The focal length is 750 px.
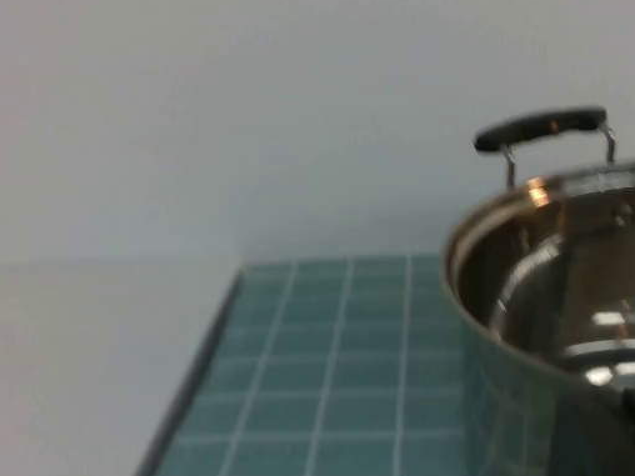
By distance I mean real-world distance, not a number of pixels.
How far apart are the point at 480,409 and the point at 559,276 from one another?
0.14 metres

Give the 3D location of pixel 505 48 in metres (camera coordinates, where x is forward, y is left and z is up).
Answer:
(0.595, -0.146, 0.148)

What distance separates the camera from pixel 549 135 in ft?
1.57

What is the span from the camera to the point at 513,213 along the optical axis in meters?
0.45

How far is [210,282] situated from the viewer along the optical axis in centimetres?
67.9

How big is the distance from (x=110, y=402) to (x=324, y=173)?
10.58 inches

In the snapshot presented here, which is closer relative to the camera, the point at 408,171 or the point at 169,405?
the point at 169,405

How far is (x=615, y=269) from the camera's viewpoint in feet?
1.58

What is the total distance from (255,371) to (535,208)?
231mm

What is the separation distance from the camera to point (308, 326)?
59.7 centimetres

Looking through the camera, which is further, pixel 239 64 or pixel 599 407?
pixel 239 64

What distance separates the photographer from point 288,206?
0.69 m

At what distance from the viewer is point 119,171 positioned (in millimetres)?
700

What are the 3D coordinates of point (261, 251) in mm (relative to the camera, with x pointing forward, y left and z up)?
(718, 53, -13)

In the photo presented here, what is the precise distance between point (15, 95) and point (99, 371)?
27.2 centimetres

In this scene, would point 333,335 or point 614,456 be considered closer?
point 614,456

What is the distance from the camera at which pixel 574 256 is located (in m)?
0.47

